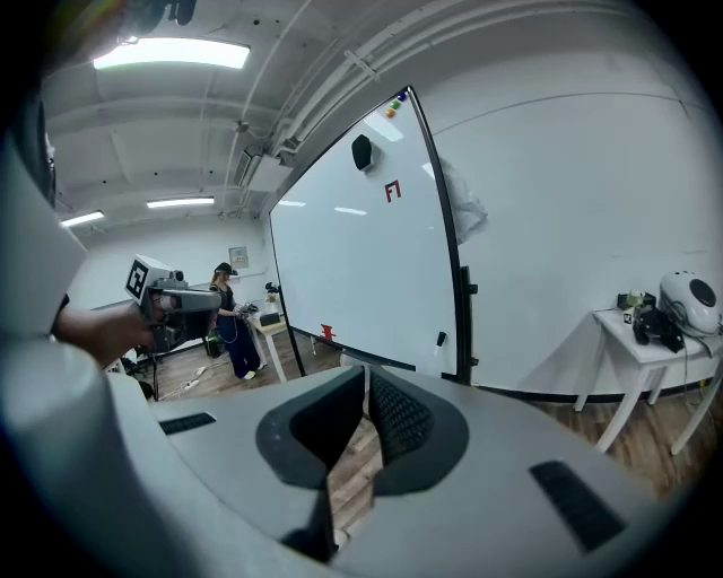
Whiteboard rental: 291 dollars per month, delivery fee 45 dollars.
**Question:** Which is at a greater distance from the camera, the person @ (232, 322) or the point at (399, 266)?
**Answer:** The person @ (232, 322).

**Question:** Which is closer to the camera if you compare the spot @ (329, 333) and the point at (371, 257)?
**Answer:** The point at (371, 257).

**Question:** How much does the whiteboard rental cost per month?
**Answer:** 291 dollars

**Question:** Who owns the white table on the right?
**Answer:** I can't tell from the photo who owns it.

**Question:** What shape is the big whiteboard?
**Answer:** Rectangular

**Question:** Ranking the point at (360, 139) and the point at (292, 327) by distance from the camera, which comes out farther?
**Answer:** The point at (292, 327).

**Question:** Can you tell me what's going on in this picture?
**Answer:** A fisheye view past a gripper's dark jaws shows a white room with a large whiteboard, a white table with equipment on the right, and a person standing in the background near another table.

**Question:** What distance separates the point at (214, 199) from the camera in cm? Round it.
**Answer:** Approx. 288 cm.

